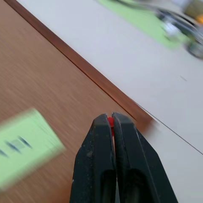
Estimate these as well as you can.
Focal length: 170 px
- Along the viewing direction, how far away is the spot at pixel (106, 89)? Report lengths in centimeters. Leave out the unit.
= 21.0
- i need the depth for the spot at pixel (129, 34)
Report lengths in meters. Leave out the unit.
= 0.328
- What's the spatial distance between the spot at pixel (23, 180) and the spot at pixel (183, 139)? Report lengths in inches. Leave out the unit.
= 7.2
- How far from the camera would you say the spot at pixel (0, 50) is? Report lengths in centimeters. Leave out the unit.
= 20.9
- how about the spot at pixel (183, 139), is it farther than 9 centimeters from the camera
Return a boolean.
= true
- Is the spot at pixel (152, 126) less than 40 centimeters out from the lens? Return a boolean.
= true
